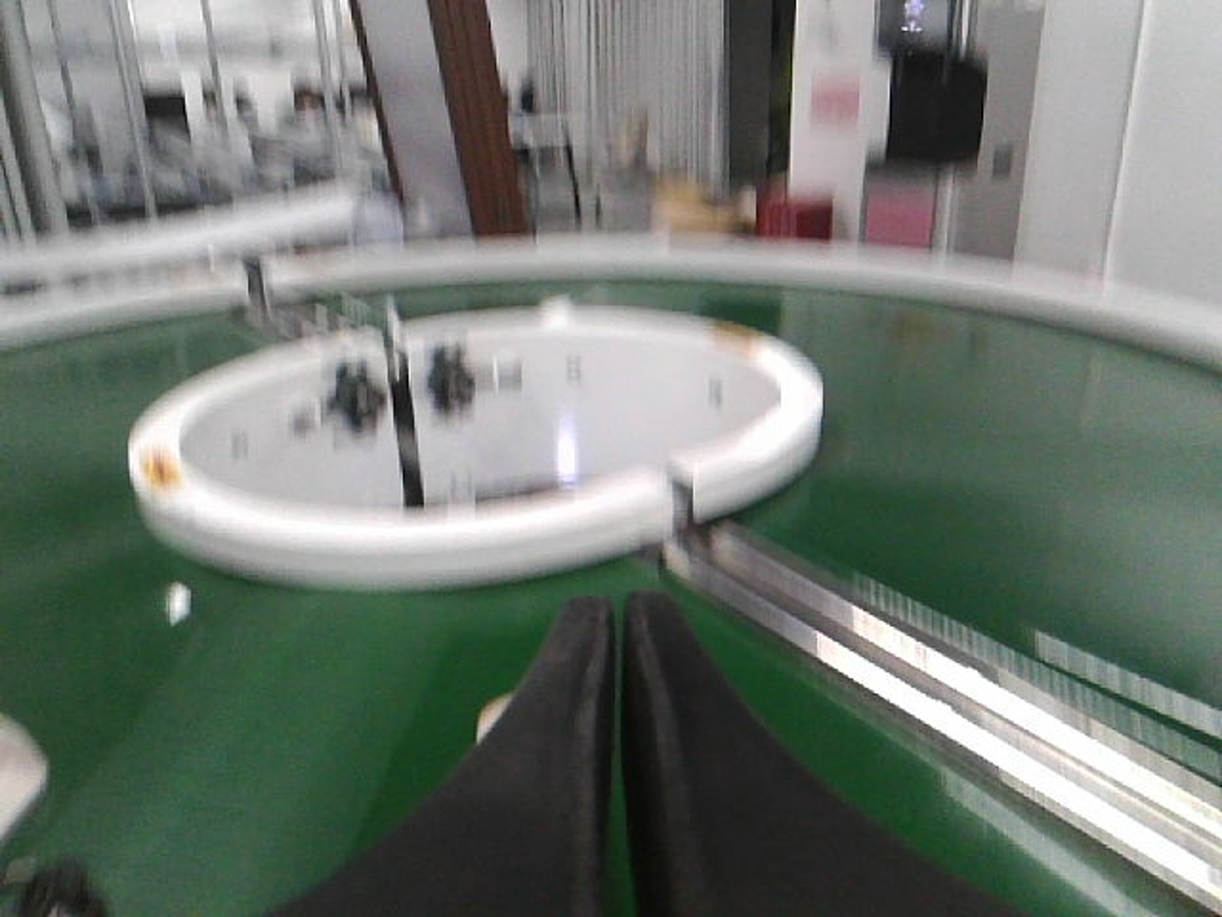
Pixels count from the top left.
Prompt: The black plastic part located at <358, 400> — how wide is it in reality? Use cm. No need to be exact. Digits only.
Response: 6

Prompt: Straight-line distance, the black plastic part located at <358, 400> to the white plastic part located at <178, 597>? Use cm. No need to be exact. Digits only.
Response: 45

